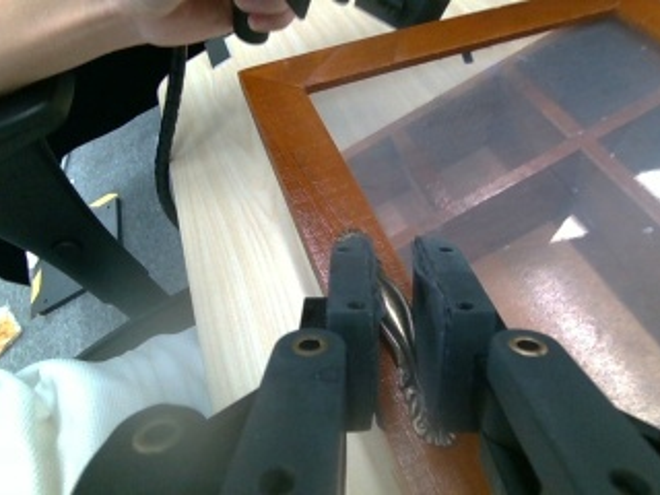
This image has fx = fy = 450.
**Question:** camera distance: point <190, 199> less than point <229, 335>?
[A] Yes
[B] No
**Answer:** [B]

**Question:** Where along the depth axis is point <81, 161>, counting from the camera?
[A] 22.9 cm
[B] 46.9 cm
[C] 197.1 cm
[D] 96.2 cm
**Answer:** [C]

**Question:** Tell me the distance from the viewpoint to point <17, 71>.
[A] 20.6 cm
[B] 13.4 cm
[C] 48.7 cm
[D] 31.7 cm
**Answer:** [D]

**Question:** Point <13, 40>: more than 60 cm from the lens or not?
[A] Yes
[B] No
**Answer:** [B]

**Question:** Please report the distance between the lens and point <170, 260>.
[A] 58.9 cm
[B] 93.0 cm
[C] 146.9 cm
**Answer:** [C]

**Question:** Distance of point <7, 368> from the lens?
[A] 152.0 cm
[B] 273.1 cm
**Answer:** [A]

**Question:** I need the actual distance from point <170, 260> to point <7, 368>, not the on-screen one.
[A] 31.2 cm
[B] 65.5 cm
[C] 137.5 cm
[D] 14.8 cm
**Answer:** [B]

